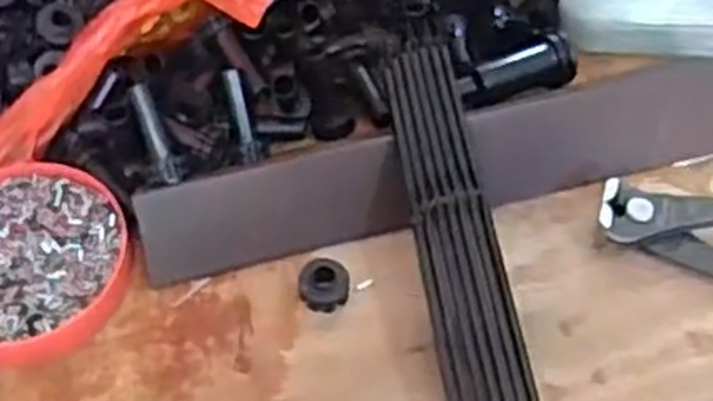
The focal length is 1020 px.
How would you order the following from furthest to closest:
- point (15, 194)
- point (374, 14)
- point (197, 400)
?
point (374, 14) → point (15, 194) → point (197, 400)

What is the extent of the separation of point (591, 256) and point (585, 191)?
33 mm

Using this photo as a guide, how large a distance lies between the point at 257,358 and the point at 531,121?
0.460 feet

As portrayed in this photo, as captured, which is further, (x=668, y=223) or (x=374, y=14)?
(x=374, y=14)

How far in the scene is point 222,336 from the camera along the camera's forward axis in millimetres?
376

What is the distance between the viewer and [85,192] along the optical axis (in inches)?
15.85

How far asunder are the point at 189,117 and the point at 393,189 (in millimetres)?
86

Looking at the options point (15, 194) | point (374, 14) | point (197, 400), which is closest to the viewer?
point (197, 400)

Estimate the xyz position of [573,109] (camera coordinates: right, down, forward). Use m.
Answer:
(0.085, -0.035, 0.401)

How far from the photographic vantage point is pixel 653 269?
39.3cm

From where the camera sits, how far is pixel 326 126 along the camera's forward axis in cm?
42.2

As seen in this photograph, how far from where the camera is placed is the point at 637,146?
0.408 meters

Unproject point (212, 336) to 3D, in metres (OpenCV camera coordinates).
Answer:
(-0.053, 0.051, 0.376)

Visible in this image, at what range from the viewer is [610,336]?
1.245 feet

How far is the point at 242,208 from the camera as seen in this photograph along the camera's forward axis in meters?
0.392

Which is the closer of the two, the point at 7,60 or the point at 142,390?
the point at 142,390

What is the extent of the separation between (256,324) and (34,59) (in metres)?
0.142

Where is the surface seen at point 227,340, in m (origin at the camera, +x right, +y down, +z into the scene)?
(-0.048, 0.052, 0.375)

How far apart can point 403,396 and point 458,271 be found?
0.049 metres

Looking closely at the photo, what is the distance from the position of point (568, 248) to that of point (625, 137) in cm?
4.9

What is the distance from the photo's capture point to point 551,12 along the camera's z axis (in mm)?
461

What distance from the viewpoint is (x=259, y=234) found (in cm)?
39.4

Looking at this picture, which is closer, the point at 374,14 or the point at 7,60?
the point at 7,60
